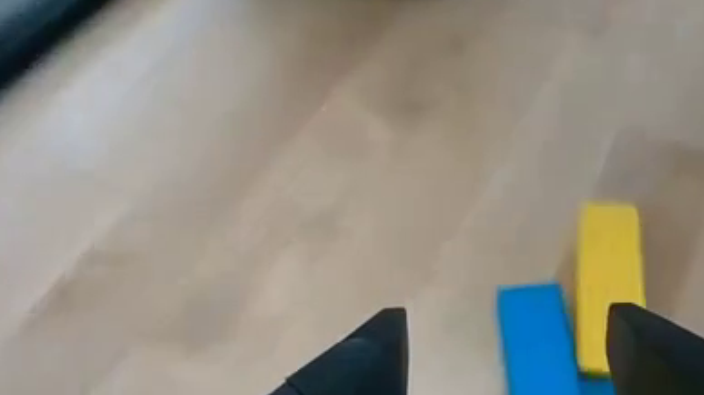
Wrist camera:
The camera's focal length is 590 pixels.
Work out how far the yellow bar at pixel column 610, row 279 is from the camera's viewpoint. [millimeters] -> 209
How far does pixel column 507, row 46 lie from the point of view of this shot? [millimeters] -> 312
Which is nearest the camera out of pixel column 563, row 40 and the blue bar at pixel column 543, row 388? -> blue bar at pixel column 543, row 388
